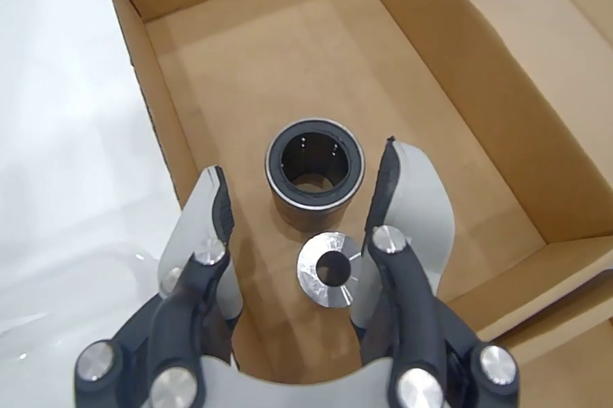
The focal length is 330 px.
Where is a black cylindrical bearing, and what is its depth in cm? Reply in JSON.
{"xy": [314, 162], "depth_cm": 19.9}
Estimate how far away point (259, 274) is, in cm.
21.4
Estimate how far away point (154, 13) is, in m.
0.28
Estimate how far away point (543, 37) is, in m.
0.22
